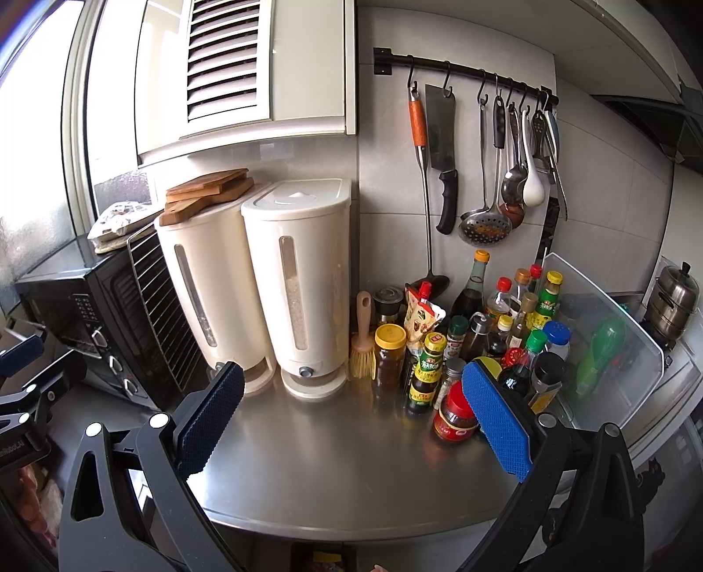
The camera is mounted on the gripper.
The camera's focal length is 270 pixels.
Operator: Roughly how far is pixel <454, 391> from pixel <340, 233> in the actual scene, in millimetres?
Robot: 317 mm
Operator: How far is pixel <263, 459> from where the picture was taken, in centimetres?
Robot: 40.4 cm
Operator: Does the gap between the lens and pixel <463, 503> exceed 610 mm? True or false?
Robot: false
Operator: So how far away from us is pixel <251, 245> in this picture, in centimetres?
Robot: 38.6 cm
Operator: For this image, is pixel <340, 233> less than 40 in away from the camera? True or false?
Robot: true
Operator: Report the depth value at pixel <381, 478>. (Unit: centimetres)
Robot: 37.6 cm
